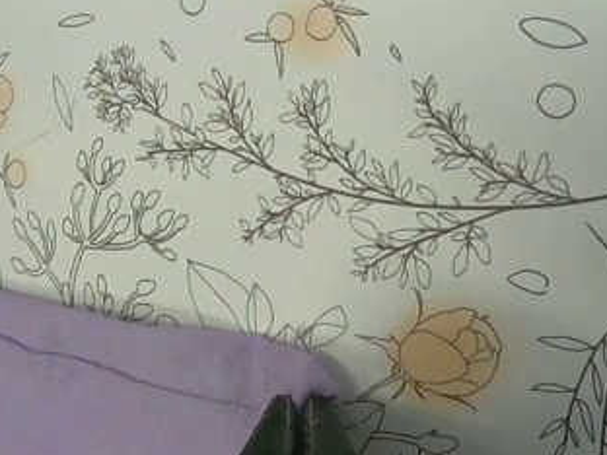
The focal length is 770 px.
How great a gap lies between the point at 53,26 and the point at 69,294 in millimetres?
63

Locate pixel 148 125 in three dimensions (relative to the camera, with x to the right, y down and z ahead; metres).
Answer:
(-0.034, -0.022, 0.171)

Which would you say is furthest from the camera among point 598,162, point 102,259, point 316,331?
point 102,259

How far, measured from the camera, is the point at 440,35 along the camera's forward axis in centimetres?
14.0

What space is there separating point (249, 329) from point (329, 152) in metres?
0.040

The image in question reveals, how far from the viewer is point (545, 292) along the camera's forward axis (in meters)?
0.130

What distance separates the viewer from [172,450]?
0.566 ft

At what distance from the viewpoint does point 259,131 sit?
158 mm

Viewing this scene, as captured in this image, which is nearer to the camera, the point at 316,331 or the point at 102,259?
the point at 316,331

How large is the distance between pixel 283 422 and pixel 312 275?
37 millimetres

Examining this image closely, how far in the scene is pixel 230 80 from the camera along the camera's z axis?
0.161 meters

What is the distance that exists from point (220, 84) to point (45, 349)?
81 millimetres

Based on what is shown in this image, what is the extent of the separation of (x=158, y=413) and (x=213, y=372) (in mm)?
20

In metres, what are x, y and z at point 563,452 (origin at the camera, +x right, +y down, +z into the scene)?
(0.045, 0.039, 0.127)

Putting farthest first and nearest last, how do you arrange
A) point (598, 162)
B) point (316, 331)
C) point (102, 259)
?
point (102, 259) → point (316, 331) → point (598, 162)

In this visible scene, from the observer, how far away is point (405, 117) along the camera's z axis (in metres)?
0.143

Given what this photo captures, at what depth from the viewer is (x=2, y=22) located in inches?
7.61

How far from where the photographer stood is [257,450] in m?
0.109

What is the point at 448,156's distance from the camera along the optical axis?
139 millimetres

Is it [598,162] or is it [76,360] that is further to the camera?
[76,360]

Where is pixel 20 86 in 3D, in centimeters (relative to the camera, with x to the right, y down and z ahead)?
(-6.9, -3.4, 19.0)

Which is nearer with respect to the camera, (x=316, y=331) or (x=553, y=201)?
(x=553, y=201)

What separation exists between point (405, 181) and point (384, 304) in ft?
0.076
